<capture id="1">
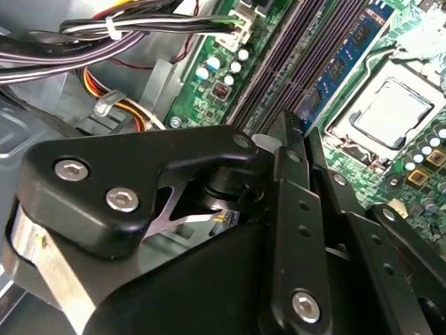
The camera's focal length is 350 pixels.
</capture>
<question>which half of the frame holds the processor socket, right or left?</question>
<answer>right</answer>
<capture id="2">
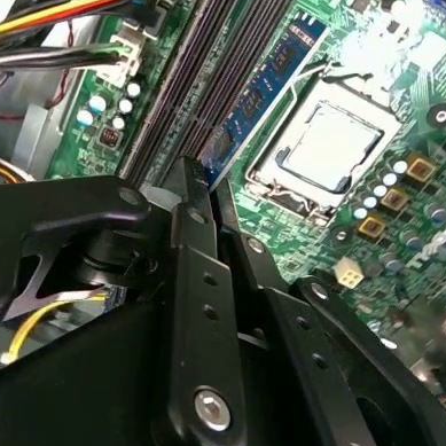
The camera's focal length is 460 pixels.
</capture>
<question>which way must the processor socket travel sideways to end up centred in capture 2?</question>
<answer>left</answer>
